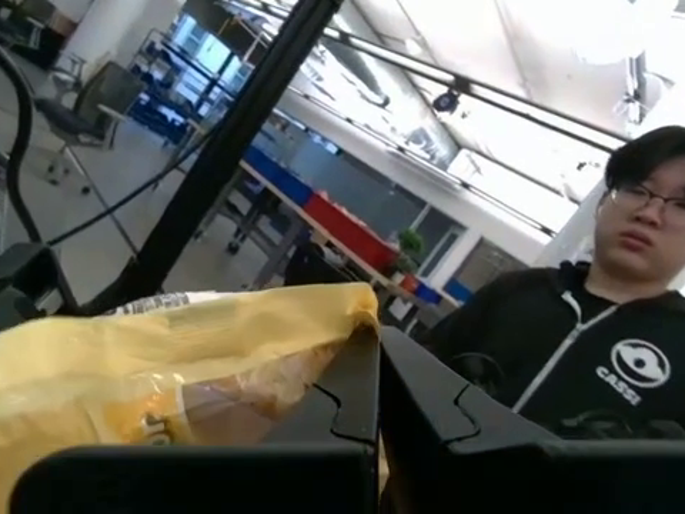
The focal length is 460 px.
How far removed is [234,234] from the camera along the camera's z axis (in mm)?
5068

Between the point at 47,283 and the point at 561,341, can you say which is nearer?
the point at 47,283

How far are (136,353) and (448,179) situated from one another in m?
5.448

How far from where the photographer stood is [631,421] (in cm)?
61.9

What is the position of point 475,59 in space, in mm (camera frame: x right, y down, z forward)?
(1198, -1780, 4200)

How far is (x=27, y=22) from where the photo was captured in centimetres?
459.5

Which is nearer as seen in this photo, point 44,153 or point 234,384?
point 234,384

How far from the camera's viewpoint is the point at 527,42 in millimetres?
3478

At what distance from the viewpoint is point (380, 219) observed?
17.339 ft

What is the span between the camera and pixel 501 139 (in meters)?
5.063

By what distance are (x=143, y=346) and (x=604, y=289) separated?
799 mm

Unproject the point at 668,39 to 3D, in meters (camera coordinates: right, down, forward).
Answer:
(1.844, -1.232, 2.662)

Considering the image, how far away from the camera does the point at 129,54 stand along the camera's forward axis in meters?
4.734

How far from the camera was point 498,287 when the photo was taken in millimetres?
831

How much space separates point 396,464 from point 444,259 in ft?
16.996

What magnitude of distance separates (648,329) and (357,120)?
5027 millimetres

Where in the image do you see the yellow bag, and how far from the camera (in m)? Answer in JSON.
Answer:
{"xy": [153, 373], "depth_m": 0.097}

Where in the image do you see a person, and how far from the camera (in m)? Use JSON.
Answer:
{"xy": [640, 329], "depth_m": 0.696}

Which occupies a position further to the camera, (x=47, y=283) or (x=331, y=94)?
(x=331, y=94)
